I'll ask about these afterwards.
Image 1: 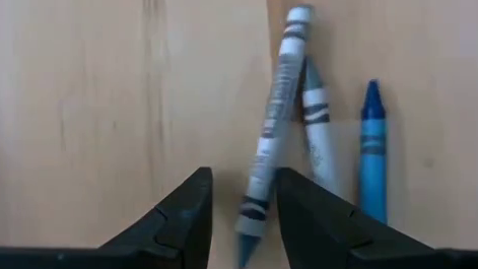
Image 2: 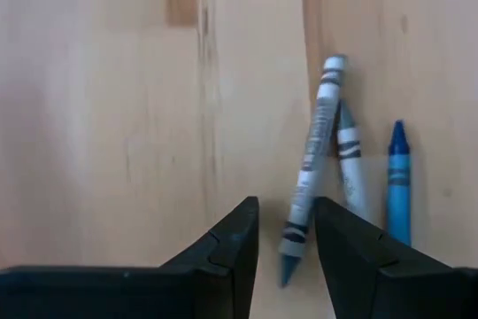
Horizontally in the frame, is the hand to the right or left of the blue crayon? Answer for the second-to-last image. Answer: left
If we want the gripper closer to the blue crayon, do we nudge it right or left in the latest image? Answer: right
